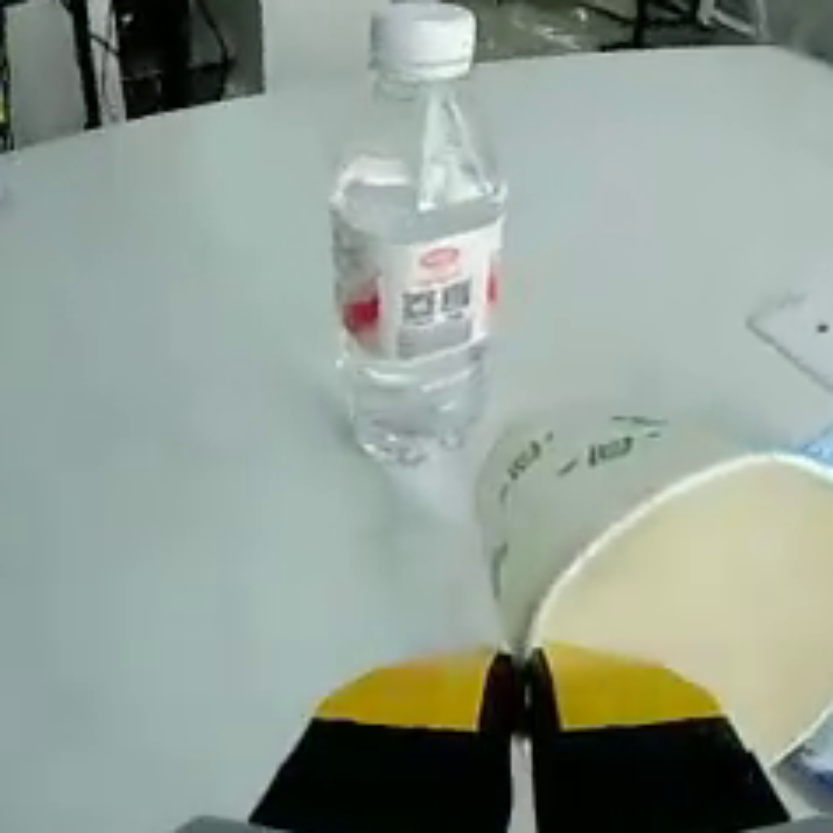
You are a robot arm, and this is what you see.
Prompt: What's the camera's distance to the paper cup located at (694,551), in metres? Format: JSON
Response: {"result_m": 0.117}

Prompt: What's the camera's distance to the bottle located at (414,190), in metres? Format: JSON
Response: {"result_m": 0.228}

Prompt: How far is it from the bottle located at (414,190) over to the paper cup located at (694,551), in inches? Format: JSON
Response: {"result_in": 5.8}

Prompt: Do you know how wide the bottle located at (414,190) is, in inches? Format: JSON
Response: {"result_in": 2.1}

